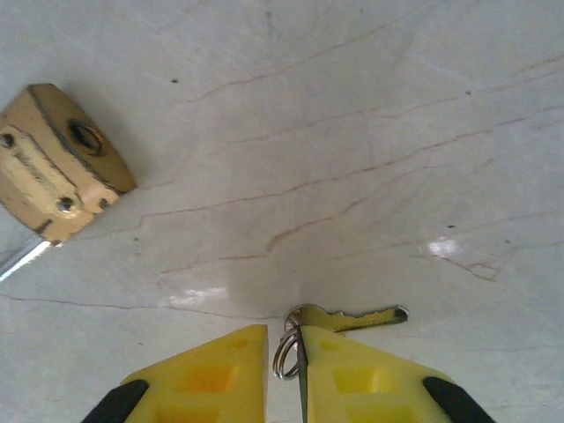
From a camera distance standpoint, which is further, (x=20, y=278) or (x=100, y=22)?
(x=20, y=278)

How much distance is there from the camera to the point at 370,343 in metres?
0.100

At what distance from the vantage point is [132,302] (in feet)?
0.341

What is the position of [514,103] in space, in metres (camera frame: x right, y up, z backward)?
(0.049, 0.023, -0.071)

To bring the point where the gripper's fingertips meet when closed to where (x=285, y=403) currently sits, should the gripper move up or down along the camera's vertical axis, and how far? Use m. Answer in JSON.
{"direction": "down", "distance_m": 0.028}

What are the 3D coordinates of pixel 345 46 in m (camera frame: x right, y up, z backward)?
(0.014, 0.034, -0.071)

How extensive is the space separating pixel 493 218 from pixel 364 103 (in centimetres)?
4.1

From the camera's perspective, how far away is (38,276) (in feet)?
0.342

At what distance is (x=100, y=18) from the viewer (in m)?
0.074

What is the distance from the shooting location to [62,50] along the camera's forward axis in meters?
0.078

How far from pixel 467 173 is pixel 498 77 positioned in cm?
2.0

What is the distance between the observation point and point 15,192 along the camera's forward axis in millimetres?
79

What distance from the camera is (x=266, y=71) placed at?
7.4cm

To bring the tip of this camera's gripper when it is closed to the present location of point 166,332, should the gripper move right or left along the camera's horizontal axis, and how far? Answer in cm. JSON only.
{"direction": "left", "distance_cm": 3.6}

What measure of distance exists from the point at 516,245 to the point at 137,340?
0.364ft

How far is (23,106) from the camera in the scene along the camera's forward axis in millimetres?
72

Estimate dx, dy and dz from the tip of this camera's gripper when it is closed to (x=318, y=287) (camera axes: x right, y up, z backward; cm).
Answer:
(1.0, 1.5, -0.2)

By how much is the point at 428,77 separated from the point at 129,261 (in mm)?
89

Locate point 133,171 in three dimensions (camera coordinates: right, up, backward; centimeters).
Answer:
(-3.6, 1.0, -8.7)

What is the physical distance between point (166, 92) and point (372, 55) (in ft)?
0.150

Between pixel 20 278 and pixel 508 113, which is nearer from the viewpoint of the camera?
pixel 508 113

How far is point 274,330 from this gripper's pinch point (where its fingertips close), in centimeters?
0.9

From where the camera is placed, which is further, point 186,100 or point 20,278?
point 20,278

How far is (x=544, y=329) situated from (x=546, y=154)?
4.8 centimetres

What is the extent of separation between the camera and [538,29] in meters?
0.066
